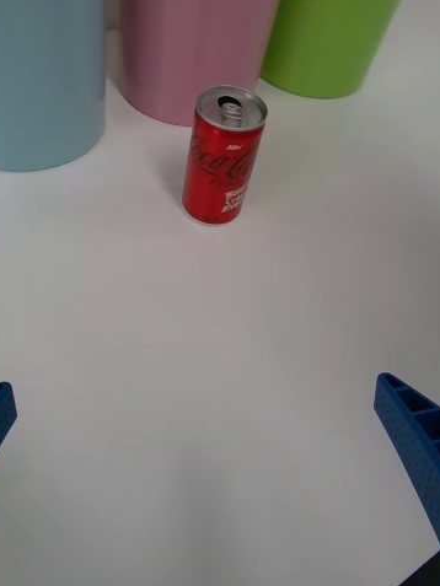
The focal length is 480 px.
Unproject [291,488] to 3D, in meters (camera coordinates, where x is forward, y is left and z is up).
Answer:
(0.288, -0.041, -0.112)

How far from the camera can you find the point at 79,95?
0.374 m

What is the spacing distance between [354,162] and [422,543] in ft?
1.097

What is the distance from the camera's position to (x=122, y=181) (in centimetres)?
41.9

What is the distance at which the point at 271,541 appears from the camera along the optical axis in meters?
0.271

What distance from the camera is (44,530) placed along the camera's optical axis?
0.256m

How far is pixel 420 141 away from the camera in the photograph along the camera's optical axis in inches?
20.32

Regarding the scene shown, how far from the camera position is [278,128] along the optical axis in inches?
19.58

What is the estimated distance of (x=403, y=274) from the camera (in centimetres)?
39.6

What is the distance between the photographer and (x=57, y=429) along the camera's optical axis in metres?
0.286

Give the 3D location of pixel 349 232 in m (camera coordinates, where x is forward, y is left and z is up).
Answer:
(0.418, -0.112, 0.053)

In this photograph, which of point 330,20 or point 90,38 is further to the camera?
point 330,20

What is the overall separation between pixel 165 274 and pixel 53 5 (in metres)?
0.200

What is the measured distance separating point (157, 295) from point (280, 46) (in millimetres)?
324

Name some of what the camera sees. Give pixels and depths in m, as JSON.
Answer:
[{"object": "blue bin", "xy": [6, 9], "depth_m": 0.288}, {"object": "small red can", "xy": [223, 156], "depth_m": 0.342}]

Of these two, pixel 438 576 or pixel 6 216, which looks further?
pixel 6 216

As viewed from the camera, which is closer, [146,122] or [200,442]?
[200,442]

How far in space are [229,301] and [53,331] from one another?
0.410ft
